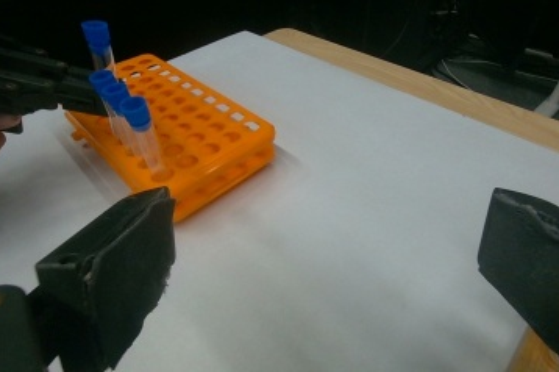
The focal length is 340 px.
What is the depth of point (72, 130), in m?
0.397
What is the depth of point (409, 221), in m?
0.284
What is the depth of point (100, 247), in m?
0.061
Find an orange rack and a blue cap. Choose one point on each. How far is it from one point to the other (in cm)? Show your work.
Orange rack: pixel (214, 136), depth ≈ 30.0 cm
Blue cap: pixel (135, 108), depth ≈ 22.0 cm
Offset across the image ≈ 3.5 cm
Depth offset = 30.0 - 22.0 = 8.0 cm
Distance = √(offset across the image² + depth offset²) = √(3.5² + 8.0²) = 8.7 cm
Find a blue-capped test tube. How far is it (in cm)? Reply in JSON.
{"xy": [96, 27], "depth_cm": 22.8}
